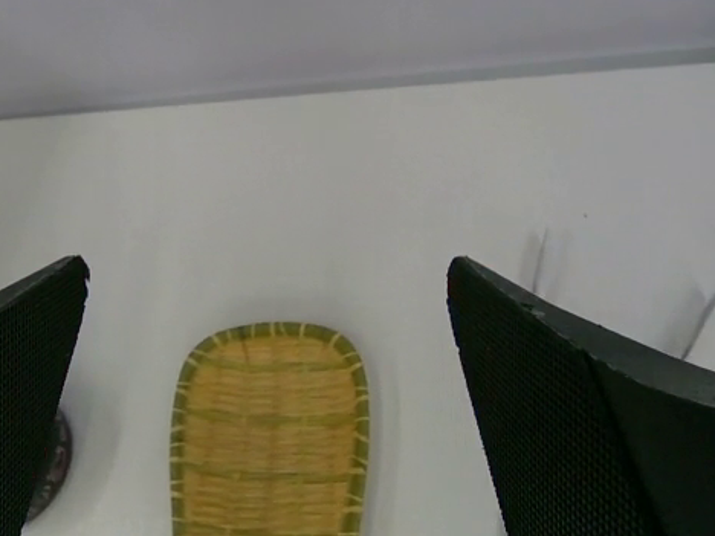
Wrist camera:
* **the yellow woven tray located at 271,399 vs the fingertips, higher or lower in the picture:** Lower.
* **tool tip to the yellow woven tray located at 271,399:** 41 centimeters.
